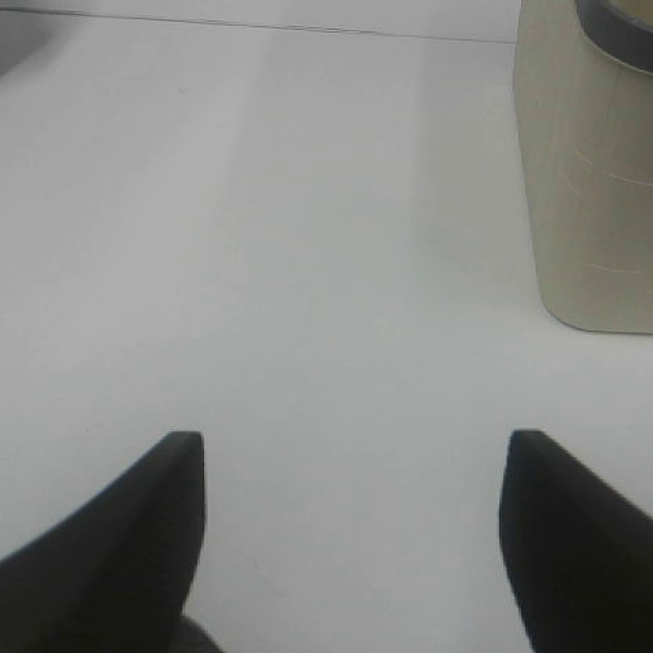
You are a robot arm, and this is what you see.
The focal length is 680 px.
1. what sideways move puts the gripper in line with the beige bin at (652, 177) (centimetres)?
Estimate: 15.2 cm to the right.
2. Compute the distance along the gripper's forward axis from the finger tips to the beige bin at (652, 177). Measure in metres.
0.232 m along the approach axis.
